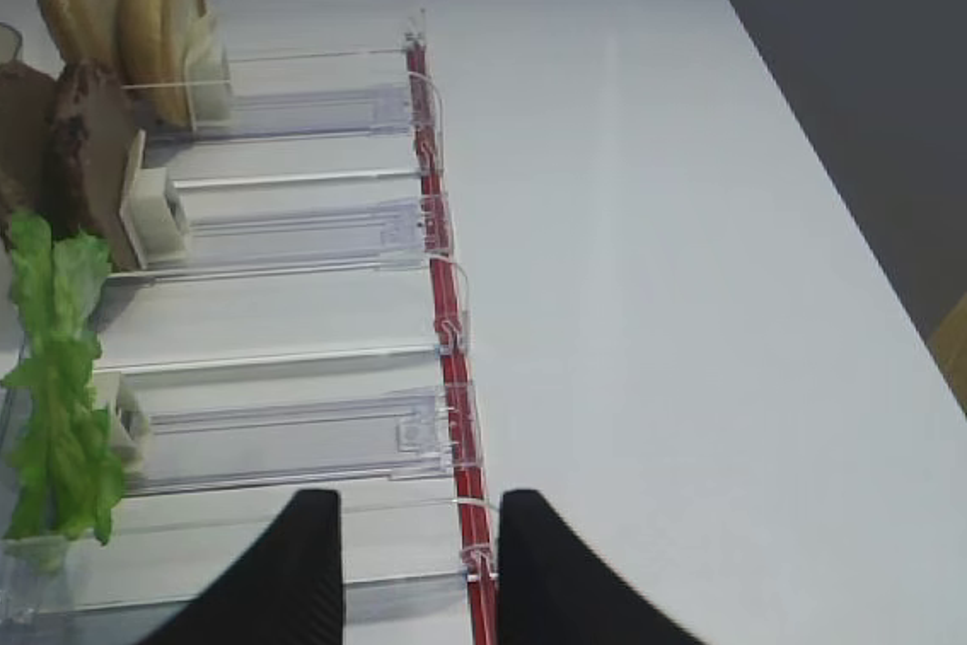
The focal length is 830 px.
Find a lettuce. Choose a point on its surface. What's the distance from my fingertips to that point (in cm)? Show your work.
Where the fingertips would meet: pixel (422, 530), depth ≈ 12.2 cm
Lettuce: pixel (63, 458), depth ≈ 24.5 cm
Ahead = object depth - fingertip depth = 24.5 - 12.2 = 12.3 cm
Right of the fingertips ≈ -10.5 cm
Down from the fingertips ≈ 0.4 cm
Total distance = √(ahead² + right² + down²) = √(12.3² + (-10.5)² + 0.4²) = 16.2 cm
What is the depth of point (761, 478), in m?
0.325
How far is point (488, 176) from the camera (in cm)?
43.5
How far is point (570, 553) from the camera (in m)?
0.096
